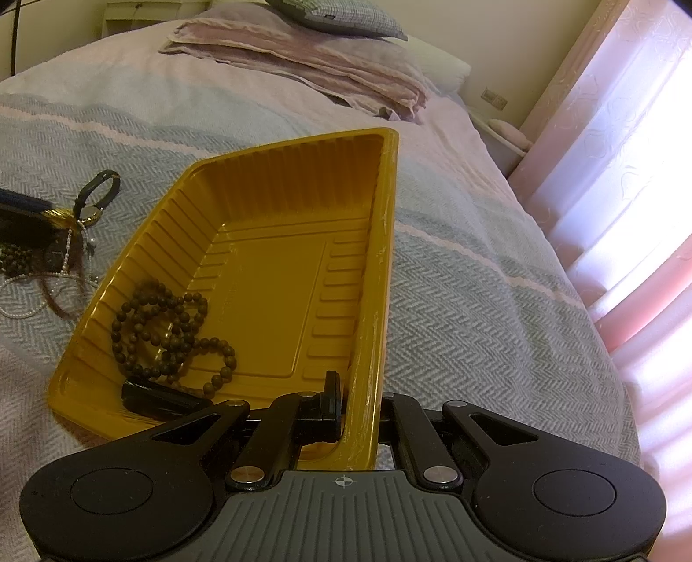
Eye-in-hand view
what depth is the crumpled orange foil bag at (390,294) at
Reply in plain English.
This photo doesn't show any crumpled orange foil bag.
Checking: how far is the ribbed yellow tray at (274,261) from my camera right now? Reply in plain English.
It's roughly 26.6 centimetres from the lens.
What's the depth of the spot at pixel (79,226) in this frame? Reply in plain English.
Roughly 24.6 centimetres from the viewpoint.
